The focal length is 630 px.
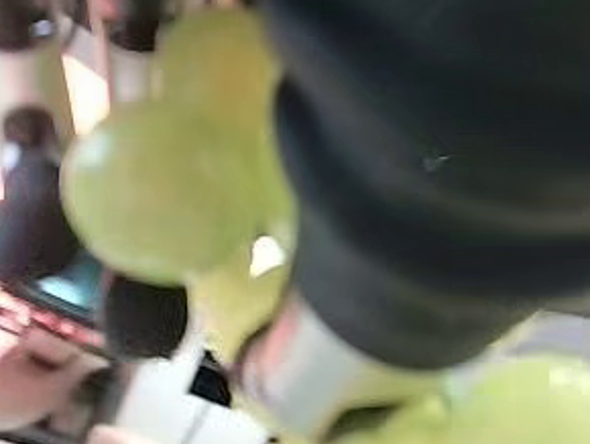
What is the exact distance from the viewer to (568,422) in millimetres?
76

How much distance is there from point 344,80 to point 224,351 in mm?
70

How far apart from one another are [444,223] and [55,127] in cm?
7.2

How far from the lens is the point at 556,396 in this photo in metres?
0.078

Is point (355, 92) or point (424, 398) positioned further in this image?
point (424, 398)

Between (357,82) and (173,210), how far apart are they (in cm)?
4.0

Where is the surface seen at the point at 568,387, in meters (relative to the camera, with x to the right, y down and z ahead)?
(0.032, 0.020, 0.080)

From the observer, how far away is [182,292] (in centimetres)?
10.5

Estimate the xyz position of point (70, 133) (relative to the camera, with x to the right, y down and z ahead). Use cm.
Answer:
(-3.8, -1.5, 10.5)

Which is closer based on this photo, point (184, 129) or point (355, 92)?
point (355, 92)

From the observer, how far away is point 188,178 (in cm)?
8.2

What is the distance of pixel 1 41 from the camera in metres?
0.083

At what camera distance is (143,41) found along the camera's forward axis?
87mm

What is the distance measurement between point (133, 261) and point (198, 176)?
0.049 feet

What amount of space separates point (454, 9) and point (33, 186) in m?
0.077

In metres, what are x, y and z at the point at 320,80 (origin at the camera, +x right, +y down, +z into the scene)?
(0.002, -0.010, 0.050)

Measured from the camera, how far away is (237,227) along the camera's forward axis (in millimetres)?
86

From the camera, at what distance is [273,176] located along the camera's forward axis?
0.085m

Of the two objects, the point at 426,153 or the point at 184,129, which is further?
the point at 184,129

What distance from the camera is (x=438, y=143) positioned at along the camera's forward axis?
0.152ft
